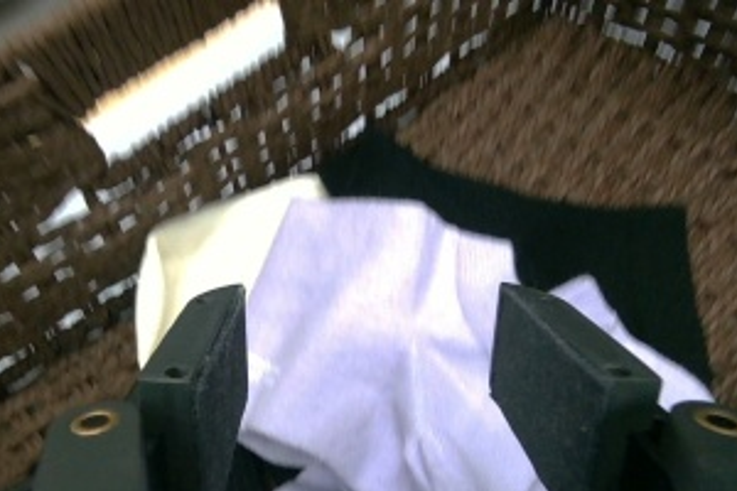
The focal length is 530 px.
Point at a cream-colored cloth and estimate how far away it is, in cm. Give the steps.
Position in the image: (200, 263)
Endpoints: (136, 307), (315, 177)
Span in the image = sqrt((315 - 136)^2 + (307 - 177)^2) = 221 px
Real span: about 8.5 cm
Distance from the camera = focal length * real span / span in the image = 530 * 8.5 / 221 = 20.4 cm
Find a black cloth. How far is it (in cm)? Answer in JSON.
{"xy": [590, 251], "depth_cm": 19.0}
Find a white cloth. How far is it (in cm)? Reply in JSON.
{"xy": [384, 357], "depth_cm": 14.9}
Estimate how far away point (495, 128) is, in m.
0.24
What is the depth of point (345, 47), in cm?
20.1
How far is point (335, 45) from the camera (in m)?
0.20
